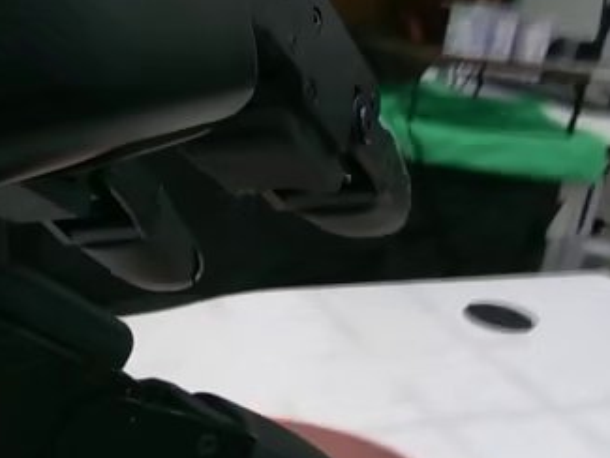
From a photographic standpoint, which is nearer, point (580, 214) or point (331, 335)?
point (331, 335)

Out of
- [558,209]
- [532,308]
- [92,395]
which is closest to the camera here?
[92,395]

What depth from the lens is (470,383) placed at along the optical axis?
0.525 meters

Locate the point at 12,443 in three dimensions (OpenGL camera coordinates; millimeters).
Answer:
(-37, -27, -90)

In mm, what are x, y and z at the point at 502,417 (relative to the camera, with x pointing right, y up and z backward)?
(129, -124, -486)

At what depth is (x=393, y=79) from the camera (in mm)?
1143

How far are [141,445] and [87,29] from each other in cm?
5.6

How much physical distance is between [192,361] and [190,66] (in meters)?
0.439

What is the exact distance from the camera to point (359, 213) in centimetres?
14.2

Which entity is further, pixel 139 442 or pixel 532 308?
pixel 532 308

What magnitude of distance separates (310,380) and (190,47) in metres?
0.438

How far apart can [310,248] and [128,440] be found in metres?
0.852

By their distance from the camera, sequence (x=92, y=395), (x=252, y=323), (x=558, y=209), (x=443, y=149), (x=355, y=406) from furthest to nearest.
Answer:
(x=558, y=209)
(x=443, y=149)
(x=252, y=323)
(x=355, y=406)
(x=92, y=395)

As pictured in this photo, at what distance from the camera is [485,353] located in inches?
22.70

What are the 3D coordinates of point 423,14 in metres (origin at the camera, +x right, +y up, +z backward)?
(0.175, 0.318, -1.147)

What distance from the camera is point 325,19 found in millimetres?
128

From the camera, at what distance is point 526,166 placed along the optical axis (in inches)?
41.08

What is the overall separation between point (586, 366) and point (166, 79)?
56.1 centimetres

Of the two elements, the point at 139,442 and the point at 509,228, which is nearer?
the point at 139,442

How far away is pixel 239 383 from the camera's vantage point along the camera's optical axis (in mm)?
482

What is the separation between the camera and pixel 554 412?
501 mm

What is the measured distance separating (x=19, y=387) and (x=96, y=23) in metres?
0.045

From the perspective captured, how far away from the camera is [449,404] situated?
495 millimetres
